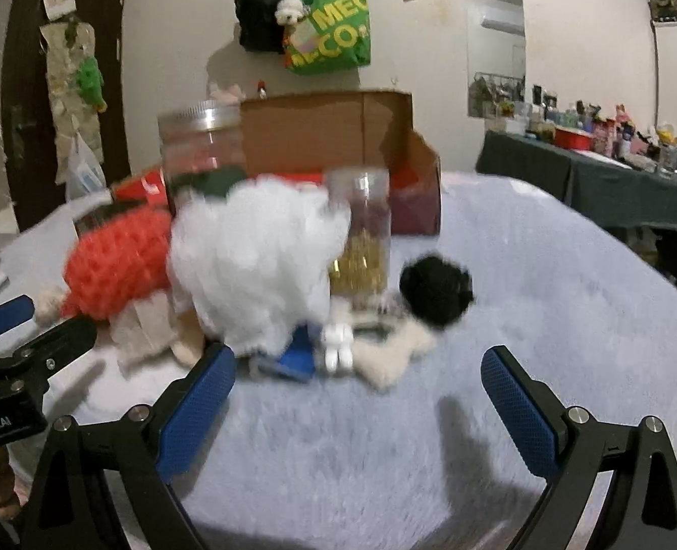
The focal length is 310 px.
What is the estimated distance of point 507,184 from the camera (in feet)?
1.444

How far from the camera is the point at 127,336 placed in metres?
0.147

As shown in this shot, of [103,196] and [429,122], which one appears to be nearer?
[103,196]

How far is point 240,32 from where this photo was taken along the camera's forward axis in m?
1.042

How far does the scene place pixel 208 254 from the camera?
4.85 inches

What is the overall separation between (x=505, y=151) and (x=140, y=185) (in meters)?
1.176

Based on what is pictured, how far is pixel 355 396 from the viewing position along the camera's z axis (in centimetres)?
13.1

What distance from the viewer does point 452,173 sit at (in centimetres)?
49.5

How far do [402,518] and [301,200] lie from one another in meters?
0.137

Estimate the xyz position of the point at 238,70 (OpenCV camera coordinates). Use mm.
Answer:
(-473, -918, 1142)

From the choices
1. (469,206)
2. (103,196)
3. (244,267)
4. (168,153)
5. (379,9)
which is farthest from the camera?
(379,9)

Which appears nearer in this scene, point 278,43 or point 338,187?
point 338,187

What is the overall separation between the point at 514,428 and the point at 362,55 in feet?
4.094

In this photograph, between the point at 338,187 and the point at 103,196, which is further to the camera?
the point at 103,196

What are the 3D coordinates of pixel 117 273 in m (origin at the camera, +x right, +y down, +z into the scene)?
(-0.118, 0.001, 0.136)

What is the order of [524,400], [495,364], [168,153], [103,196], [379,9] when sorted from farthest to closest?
[379,9]
[103,196]
[168,153]
[495,364]
[524,400]

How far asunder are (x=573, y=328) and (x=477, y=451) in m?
0.109

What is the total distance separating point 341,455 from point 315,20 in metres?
1.258

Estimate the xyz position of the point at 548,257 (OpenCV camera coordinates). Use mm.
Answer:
(183, -13, 228)

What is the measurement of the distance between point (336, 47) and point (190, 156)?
1083 millimetres

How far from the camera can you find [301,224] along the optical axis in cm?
12.9

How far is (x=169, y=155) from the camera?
0.158m

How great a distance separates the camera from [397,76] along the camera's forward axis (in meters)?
1.120
